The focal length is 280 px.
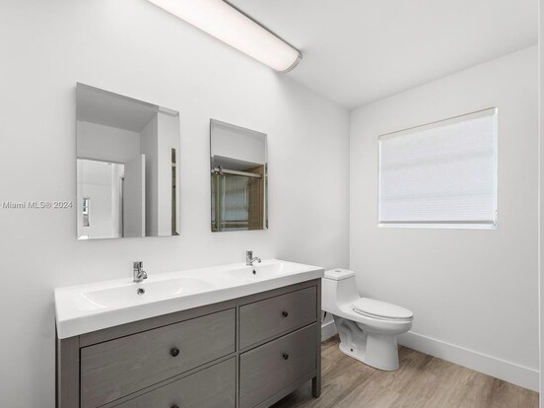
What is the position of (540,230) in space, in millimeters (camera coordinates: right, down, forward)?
(592, 58, 639)

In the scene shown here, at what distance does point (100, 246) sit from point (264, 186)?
4.10ft

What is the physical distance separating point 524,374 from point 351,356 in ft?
3.99

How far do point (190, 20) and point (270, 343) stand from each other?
2.08 meters

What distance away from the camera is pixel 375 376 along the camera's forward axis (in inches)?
86.2

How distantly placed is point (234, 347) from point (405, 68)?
8.27 feet

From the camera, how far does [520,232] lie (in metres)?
2.17

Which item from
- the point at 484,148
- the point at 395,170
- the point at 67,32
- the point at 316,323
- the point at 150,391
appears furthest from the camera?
the point at 395,170

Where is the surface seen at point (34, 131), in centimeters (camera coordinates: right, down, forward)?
(-113, -34, 127)

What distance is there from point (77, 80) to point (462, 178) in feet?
9.50

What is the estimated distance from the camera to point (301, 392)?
77.2 inches

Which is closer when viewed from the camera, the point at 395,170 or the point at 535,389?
the point at 535,389

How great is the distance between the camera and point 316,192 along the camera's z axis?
9.11 ft

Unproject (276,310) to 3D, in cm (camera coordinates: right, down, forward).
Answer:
(2, 64, 166)

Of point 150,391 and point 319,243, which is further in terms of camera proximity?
point 319,243

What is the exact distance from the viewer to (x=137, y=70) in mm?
1601

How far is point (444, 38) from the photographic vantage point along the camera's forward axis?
6.72 feet

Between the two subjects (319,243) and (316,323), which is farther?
(319,243)

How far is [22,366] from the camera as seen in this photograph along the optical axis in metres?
1.21

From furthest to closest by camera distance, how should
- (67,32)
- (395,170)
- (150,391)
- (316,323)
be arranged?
(395,170)
(316,323)
(67,32)
(150,391)

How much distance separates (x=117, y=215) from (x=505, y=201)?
9.12 ft

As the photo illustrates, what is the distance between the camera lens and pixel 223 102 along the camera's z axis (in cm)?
203

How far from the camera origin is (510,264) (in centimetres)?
220
